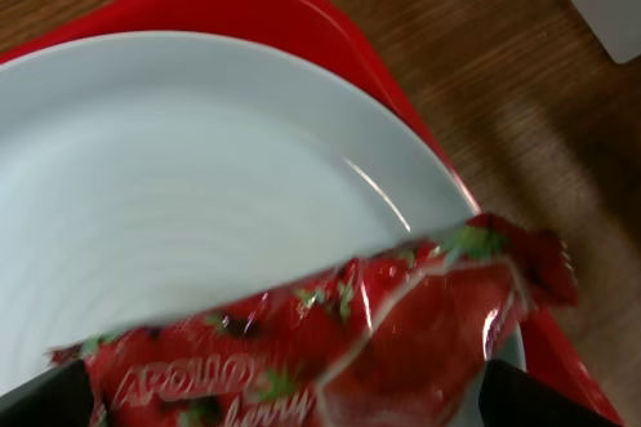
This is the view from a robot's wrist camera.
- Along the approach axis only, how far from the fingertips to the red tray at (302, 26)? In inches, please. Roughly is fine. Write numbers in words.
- three inches
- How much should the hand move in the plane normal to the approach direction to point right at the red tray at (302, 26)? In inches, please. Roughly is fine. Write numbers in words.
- zero inches to the right, three inches up
